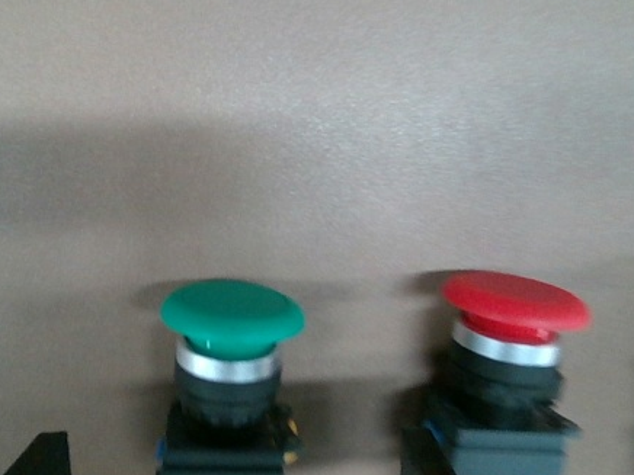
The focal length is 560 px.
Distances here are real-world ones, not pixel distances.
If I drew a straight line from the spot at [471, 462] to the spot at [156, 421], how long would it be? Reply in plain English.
The Euclidean distance from the spot at [471, 462] to the spot at [156, 421] measures 9.4 cm.

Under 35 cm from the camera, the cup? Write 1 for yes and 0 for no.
I can't find the cup in this picture.

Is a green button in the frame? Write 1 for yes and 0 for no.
1

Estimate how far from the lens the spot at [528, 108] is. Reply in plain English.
In camera coordinates, the spot at [528, 108] has a depth of 17.5 cm.

